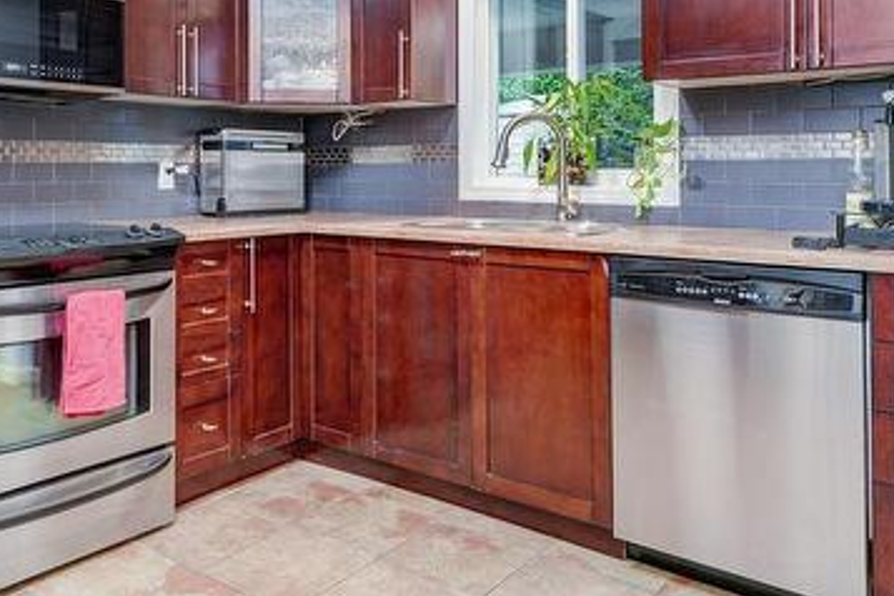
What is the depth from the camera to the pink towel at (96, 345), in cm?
232.8
